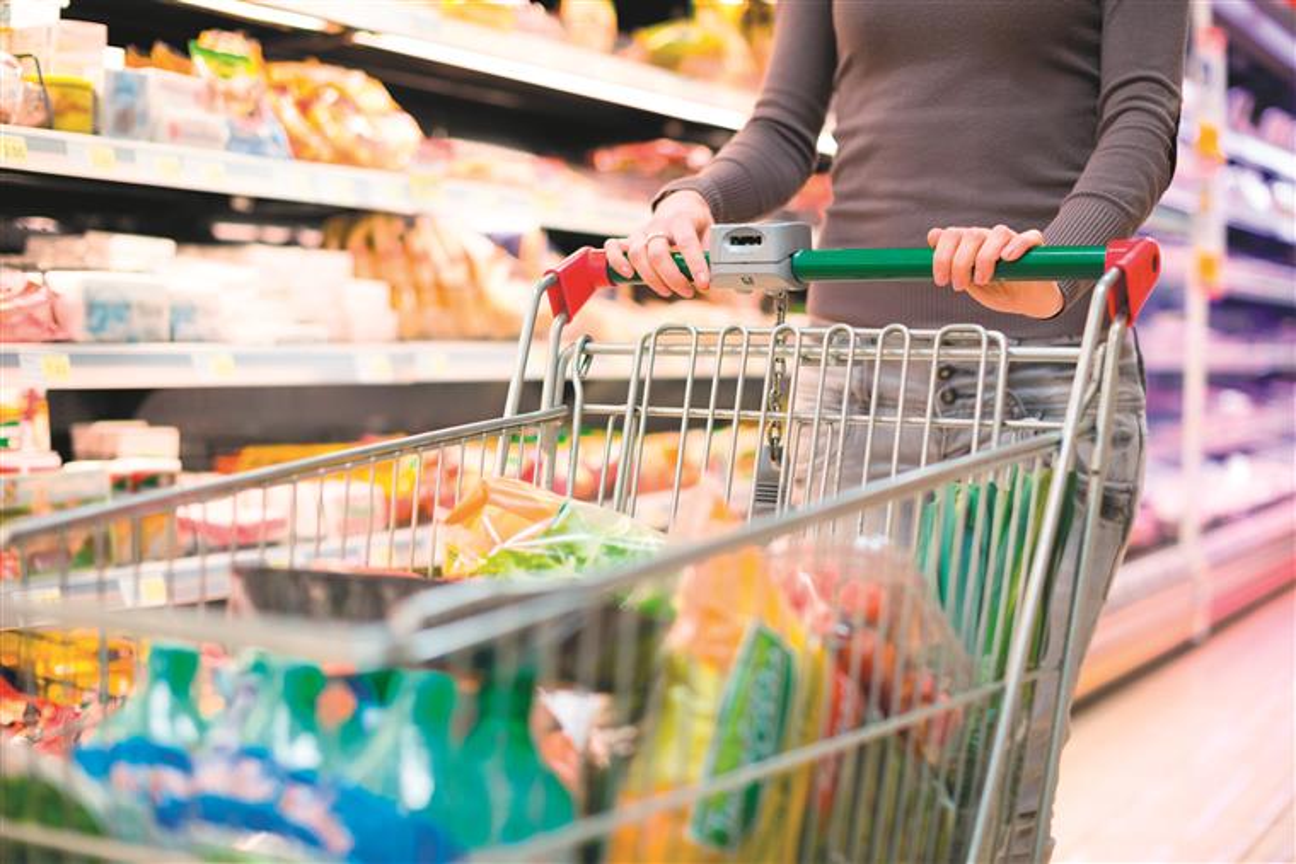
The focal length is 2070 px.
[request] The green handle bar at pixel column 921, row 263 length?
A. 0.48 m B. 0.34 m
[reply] A
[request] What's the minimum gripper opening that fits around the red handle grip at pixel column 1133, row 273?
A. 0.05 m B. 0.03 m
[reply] A
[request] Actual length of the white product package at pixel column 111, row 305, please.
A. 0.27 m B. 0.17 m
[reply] B
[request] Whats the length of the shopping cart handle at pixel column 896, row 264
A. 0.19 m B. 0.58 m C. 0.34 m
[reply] B
